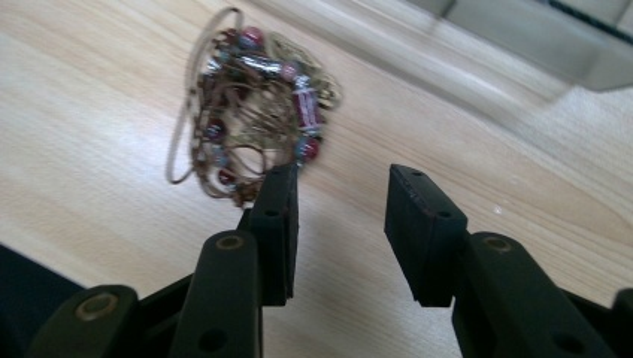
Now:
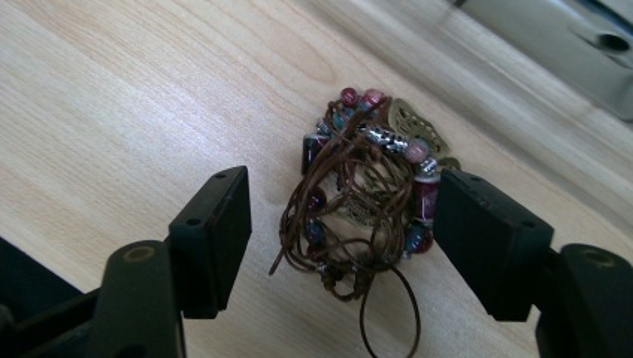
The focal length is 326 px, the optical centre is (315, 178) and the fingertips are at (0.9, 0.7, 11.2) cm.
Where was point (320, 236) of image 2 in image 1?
[226, 161]
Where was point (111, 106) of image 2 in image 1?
[51, 86]
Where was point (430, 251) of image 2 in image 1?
[321, 160]
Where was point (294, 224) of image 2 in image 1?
[203, 155]
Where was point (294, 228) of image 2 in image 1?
[204, 160]
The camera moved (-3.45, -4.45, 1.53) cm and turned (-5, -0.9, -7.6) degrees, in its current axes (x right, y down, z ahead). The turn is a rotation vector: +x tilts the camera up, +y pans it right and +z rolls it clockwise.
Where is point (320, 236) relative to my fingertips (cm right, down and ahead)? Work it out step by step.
Same point in image 1: (226, 161)
Lens distortion: small
Corrected for the turn = (226, 161) rotated by (5, 0.9, 7.6) degrees = (236, 121)
Disparity in y = 121 - 236 = -115 px
Pixels from centre = 121 - 178 = -57 px
Depth = (focal length * move down - pixels from centre * move ahead) / disparity = (326 * (-4.45) - (-57) * 1.53) / (-115) = (-1450.7 - (-87.21)) / (-115) = -1363.49 / (-115) = 11.9 cm
Right of the camera = (x - centre x) * depth / focal length = (320 - 315) * 11.9 / 326 = 0.2 cm
Down from the camera = (y - centre y) * depth / focal length = (236 - 178) * 11.9 / 326 = 2.1 cm
From the fingertips = (right, down, depth) - fingertips = (0.2, 2.1, 11.9) - (0.9, 0.7, 11.2) = (-0.7, 1.4, 0.7) cm
Between the fingers? maybe
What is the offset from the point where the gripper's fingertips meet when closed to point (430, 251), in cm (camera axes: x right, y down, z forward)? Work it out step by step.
Same point in image 1: (321, 160)
Lens distortion: small
Corrected for the turn = (321, 160) rotated by (5, 0.9, 7.6) degrees = (330, 133)
Disparity in y = 133 - 251 = -118 px
Pixels from centre = 133 - 178 = -45 px
Depth = (focal length * move down - pixels from centre * move ahead) / disparity = (326 * (-4.45) - (-45) * 1.53) / (-118) = (-1450.7 - (-68.85)) / (-118) = -1381.85 / (-118) = 11.7 cm
Right of the camera = (x - centre x) * depth / focal length = (430 - 315) * 11.7 / 326 = 4.1 cm
Down from the camera = (y - centre y) * depth / focal length = (251 - 178) * 11.7 / 326 = 2.6 cm
From the fingertips = (right, down, depth) - fingertips = (4.1, 2.6, 11.7) - (0.9, 0.7, 11.2) = (3.2, 1.9, 0.5) cm
Between the fingers? no
